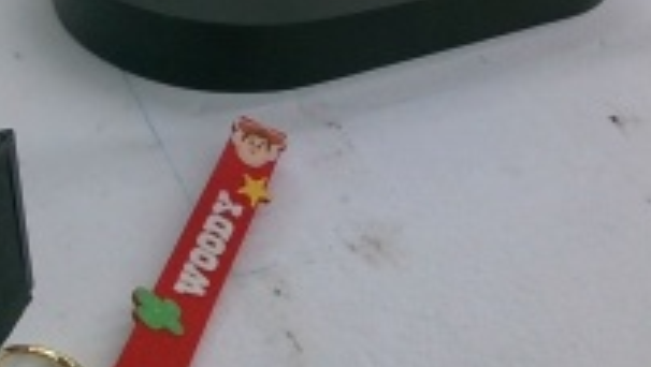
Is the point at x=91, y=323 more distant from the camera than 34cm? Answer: nope
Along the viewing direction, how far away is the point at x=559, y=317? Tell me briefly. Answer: Somewhere near 20.8cm.
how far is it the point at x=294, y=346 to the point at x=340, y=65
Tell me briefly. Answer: My estimate is 12.0cm.
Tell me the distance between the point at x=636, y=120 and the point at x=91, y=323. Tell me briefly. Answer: Looks like 21.8cm.
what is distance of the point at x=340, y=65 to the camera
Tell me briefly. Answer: It's about 26.8cm away.
